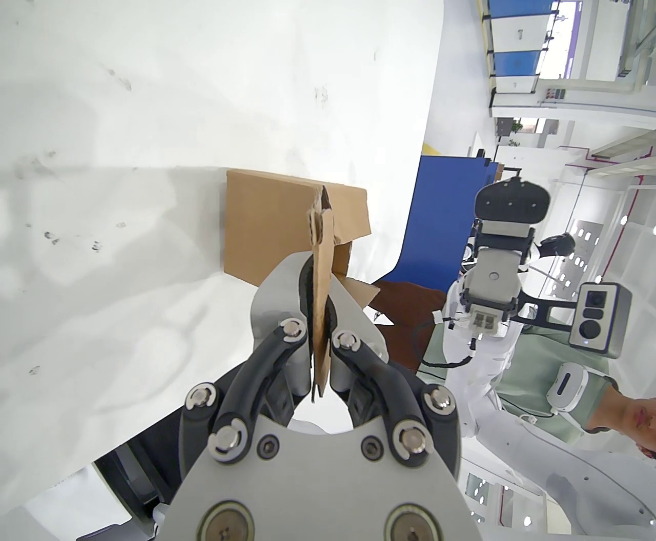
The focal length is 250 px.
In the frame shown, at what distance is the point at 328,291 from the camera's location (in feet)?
0.371

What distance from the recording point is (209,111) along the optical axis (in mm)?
167

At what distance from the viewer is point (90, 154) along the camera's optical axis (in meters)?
0.121

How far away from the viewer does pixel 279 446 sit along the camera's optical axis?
0.058m

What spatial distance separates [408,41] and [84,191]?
499 mm

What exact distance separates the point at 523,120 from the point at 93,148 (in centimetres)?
804.4

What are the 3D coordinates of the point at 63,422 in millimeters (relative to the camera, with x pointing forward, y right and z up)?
(140, -161, -93)

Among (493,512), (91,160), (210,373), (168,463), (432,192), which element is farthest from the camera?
(493,512)

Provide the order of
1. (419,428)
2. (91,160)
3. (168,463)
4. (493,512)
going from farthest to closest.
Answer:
(493,512) > (168,463) > (91,160) > (419,428)

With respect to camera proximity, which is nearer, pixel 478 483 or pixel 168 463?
pixel 168 463

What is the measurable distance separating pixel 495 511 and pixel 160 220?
6.604m

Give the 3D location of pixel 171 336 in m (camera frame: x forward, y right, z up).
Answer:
(0.190, -0.115, -0.047)

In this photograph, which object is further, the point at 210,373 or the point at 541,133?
the point at 541,133

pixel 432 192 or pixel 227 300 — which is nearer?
pixel 227 300

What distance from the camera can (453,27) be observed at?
8.035 feet

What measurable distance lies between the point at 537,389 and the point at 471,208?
0.673m

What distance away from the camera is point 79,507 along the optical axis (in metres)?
0.433

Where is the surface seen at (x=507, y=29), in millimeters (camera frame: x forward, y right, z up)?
(3469, 3036, 3954)

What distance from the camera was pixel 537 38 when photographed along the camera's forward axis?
3.454m

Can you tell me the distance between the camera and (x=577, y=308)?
0.224 metres

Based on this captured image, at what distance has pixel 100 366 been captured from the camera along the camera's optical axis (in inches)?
5.99

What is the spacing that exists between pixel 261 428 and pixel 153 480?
739mm

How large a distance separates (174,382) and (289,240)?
0.519 ft
